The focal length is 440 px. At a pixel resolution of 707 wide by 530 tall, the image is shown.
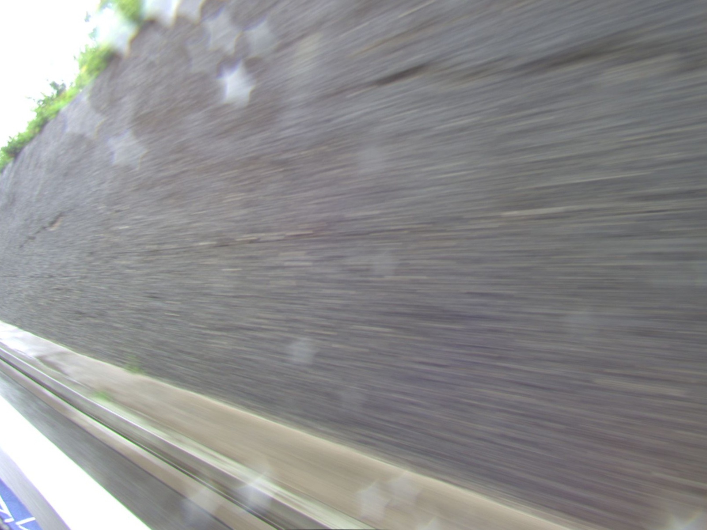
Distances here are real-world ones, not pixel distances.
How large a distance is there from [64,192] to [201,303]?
313 inches

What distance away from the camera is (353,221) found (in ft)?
12.5

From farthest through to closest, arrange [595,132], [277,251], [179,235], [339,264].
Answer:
[179,235], [277,251], [339,264], [595,132]

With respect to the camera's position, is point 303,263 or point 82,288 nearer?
point 303,263

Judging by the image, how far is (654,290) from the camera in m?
2.31

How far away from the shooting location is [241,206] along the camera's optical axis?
4.95 meters

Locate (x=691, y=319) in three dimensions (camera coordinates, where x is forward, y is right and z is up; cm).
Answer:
(220, 163, -26)

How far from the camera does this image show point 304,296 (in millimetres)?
3961

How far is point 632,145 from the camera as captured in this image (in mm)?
2542

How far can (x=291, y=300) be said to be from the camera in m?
3.93

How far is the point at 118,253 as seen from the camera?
276 inches

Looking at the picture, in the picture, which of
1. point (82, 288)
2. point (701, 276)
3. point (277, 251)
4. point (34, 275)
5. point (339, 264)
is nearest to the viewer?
point (701, 276)

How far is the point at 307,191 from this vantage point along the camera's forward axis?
167 inches

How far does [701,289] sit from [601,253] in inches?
18.4

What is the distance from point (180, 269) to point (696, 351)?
16.9 feet

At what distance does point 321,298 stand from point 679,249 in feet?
8.21

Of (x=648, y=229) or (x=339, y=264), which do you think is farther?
(x=339, y=264)

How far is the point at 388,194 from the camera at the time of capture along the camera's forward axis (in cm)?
360

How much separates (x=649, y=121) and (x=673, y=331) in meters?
1.14

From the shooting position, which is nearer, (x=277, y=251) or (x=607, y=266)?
(x=607, y=266)

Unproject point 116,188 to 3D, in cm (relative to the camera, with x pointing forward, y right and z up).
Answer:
(781, -430, 134)

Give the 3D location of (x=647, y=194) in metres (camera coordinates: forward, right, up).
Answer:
(2.46, 1.59, 0.38)

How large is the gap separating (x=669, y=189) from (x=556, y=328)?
91cm
